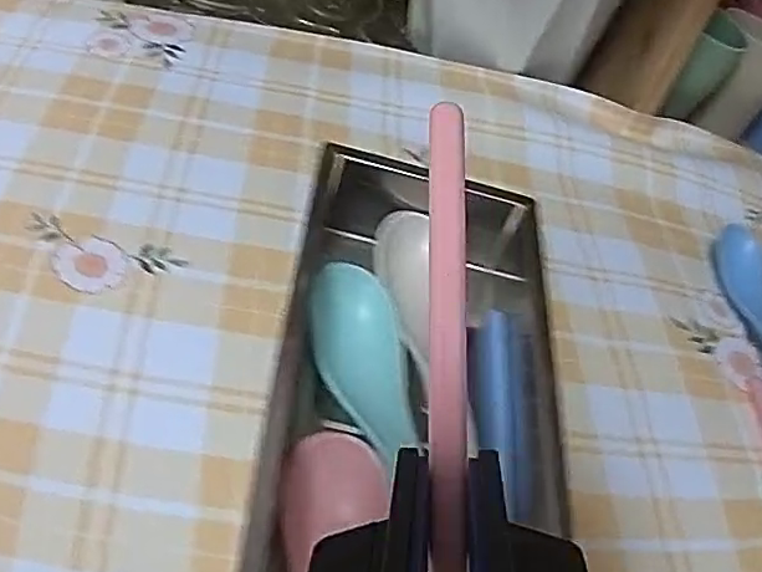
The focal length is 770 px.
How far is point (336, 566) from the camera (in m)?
0.085
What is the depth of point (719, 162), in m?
0.504
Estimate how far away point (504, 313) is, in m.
0.308
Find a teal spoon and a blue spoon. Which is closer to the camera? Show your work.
Teal spoon: pixel (356, 330), depth ≈ 28.1 cm
Blue spoon: pixel (735, 251), depth ≈ 41.0 cm
Comparison: 28.1 < 41.0
Closer to the camera: teal spoon
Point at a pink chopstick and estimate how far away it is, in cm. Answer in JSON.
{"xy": [445, 122], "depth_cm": 16.1}
